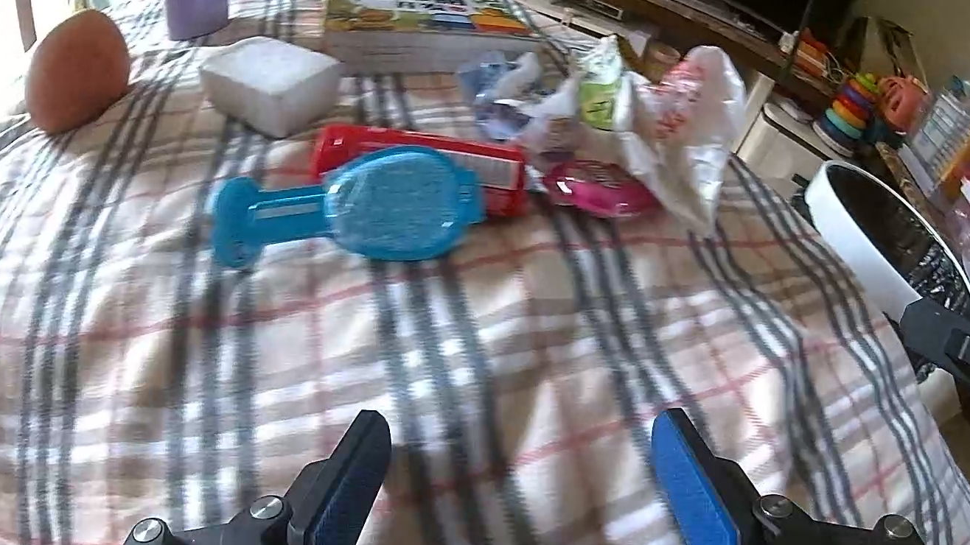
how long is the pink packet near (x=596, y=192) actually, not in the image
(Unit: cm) 5.4 centimetres
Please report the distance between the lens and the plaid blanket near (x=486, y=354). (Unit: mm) 148 millimetres
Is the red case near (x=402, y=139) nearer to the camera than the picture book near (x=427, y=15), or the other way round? The red case
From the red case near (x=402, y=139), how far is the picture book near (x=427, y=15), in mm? 182 millimetres
